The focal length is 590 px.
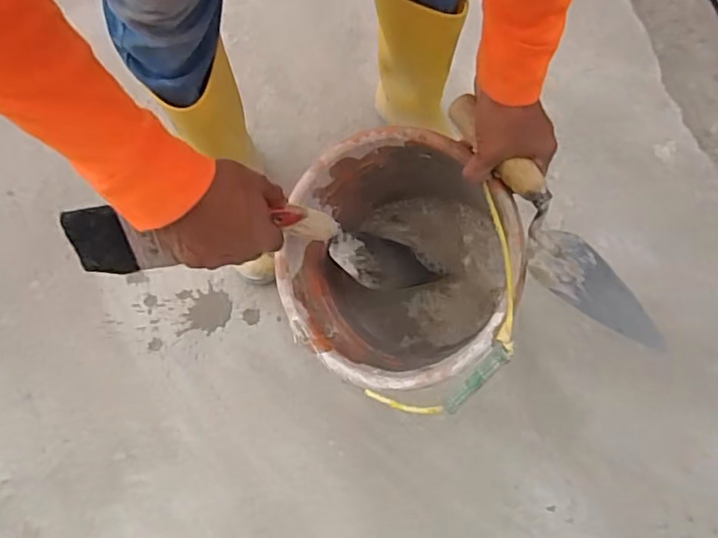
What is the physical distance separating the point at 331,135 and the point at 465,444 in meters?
0.565

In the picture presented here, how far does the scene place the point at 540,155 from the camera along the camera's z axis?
55.9 cm

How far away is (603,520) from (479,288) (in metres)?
0.392

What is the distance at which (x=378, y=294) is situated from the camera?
75.3cm

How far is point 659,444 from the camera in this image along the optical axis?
2.769 feet

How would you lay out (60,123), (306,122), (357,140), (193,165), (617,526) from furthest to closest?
(306,122) > (617,526) > (357,140) > (193,165) > (60,123)

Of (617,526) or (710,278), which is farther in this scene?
(710,278)

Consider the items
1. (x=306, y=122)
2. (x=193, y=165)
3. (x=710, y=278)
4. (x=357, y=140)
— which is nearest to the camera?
(x=193, y=165)

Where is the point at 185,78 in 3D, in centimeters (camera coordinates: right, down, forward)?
(-19.8, -22.0, 69.1)

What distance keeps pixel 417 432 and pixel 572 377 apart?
258 mm

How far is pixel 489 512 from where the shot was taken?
824mm

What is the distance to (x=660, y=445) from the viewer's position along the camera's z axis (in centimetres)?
84.3

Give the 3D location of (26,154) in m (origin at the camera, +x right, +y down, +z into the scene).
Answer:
(-0.561, -0.193, 1.033)

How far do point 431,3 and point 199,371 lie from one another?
62.2cm

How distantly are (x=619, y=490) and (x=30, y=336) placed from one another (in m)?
0.924

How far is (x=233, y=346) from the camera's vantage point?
93.3 cm

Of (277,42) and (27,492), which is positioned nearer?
(27,492)

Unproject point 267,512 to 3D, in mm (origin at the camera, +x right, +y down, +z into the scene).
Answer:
(-128, 345, 842)

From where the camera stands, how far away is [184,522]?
84.3cm

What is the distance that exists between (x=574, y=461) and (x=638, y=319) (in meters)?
0.392

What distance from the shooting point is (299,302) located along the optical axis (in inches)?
26.59

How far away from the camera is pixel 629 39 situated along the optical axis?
1.095m

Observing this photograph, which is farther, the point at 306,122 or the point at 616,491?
the point at 306,122
